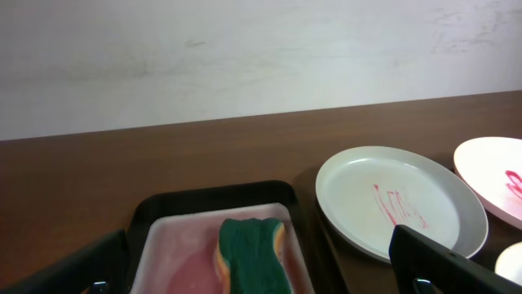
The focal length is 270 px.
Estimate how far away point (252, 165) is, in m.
0.45
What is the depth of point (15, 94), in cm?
54.1
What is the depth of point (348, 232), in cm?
29.9
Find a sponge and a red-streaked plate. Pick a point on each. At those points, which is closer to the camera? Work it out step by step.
Sponge: at (250, 242), depth ~ 26.4 cm
Red-streaked plate: at (488, 156), depth ~ 39.0 cm
Compare the depths: 26.4 < 39.0
Closer: sponge
